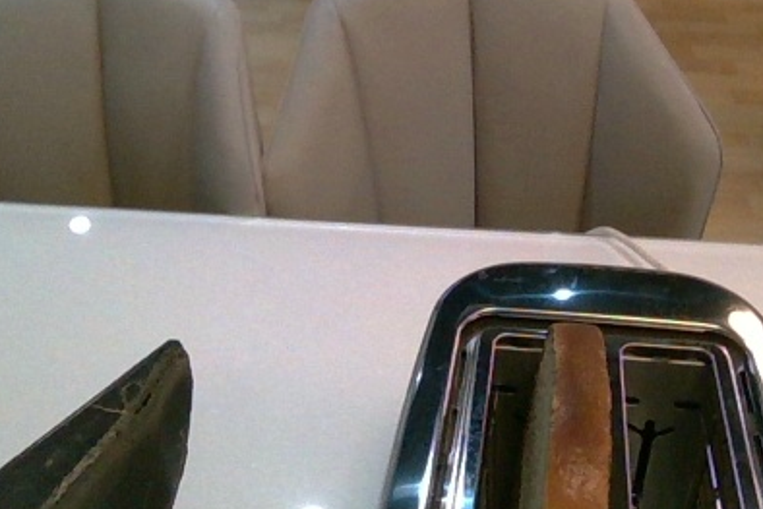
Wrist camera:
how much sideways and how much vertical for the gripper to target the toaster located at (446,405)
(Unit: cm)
0.7 centimetres left, 15.0 centimetres down
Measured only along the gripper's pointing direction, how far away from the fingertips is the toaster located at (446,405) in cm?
Approximately 14.4 centimetres
